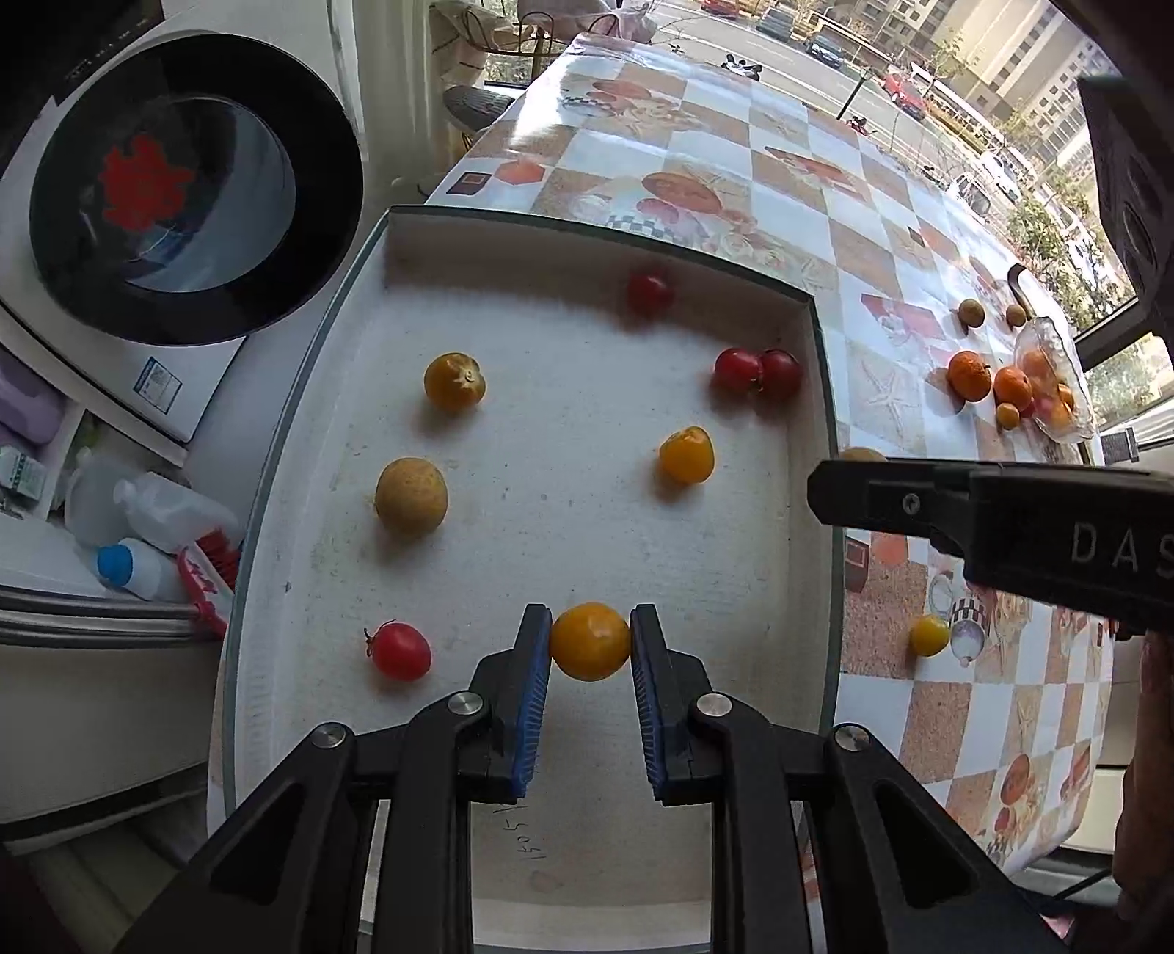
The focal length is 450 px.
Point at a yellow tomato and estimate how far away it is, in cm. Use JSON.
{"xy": [929, 635], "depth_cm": 17.5}
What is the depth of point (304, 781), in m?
0.05
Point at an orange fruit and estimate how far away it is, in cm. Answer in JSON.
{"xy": [591, 641], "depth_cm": 11.1}
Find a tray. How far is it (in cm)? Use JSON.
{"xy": [821, 414], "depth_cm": 17.4}
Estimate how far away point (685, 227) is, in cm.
23.0
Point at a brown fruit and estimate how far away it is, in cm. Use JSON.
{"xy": [412, 496], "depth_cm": 13.9}
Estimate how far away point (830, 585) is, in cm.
15.2
